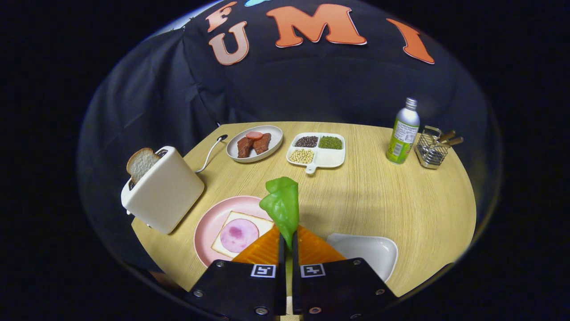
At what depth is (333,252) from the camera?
0.282 ft

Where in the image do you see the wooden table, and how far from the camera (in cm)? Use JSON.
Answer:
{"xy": [378, 200], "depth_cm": 25.8}

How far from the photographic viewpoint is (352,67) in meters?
0.39

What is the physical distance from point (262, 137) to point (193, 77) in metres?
0.90

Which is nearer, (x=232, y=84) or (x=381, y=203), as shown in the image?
(x=381, y=203)

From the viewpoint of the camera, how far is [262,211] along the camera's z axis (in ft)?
0.94

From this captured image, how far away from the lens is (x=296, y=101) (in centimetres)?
63.9

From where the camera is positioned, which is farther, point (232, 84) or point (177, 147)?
point (177, 147)

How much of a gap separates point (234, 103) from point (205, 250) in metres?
0.96

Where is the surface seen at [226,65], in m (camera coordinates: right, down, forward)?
(-0.369, -0.683, 0.605)

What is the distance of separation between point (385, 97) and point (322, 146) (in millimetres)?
383

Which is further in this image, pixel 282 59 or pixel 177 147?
pixel 177 147

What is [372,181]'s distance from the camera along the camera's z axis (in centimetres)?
29.6

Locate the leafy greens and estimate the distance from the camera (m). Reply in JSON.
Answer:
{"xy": [282, 205], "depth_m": 0.132}

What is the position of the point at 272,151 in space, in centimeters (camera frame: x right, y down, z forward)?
(-4.8, -5.0, 43.8)

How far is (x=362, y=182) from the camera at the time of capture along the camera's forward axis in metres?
0.30

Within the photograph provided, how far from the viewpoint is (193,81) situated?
2.382 ft

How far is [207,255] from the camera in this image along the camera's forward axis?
20.7cm

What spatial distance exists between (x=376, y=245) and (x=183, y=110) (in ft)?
4.17
